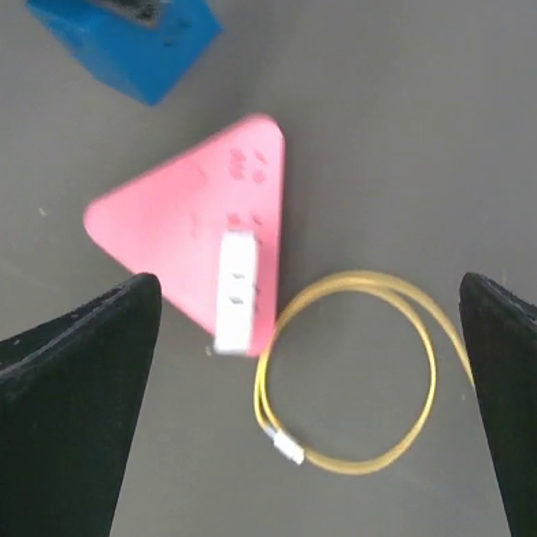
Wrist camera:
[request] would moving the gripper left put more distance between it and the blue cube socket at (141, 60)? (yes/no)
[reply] No.
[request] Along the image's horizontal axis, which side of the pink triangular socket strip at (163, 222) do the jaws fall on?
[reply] Right.
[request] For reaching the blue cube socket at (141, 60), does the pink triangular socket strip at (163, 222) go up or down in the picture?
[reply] Up.
